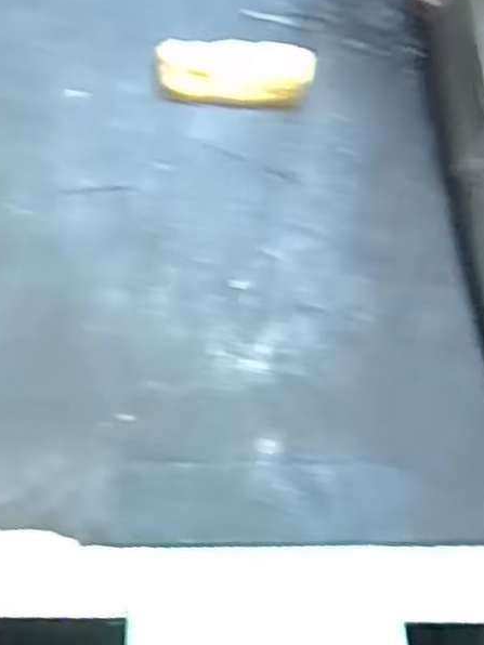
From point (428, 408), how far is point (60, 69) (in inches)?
5.81

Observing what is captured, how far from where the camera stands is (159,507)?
0.761ft

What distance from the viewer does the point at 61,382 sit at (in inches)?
9.07

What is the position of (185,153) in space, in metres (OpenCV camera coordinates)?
(-0.017, -0.049, 0.245)

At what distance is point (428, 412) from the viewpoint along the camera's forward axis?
23.8 centimetres

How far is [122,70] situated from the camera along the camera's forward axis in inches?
9.74

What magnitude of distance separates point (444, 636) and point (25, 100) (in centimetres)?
27.7

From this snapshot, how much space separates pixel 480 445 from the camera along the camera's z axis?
237mm

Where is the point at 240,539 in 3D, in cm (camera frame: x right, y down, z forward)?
(0.0, 6.6, 23.4)

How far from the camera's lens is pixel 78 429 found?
230mm

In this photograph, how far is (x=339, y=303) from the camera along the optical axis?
0.243 m

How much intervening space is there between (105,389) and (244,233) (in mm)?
62

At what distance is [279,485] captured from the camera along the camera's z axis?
23.6cm

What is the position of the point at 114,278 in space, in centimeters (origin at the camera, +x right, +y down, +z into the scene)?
(-3.7, -1.2, 23.5)

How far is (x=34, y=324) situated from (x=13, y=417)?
28 mm

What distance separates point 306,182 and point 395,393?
0.068 meters

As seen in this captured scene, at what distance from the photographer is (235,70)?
239 mm

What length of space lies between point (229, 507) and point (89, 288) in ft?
0.250
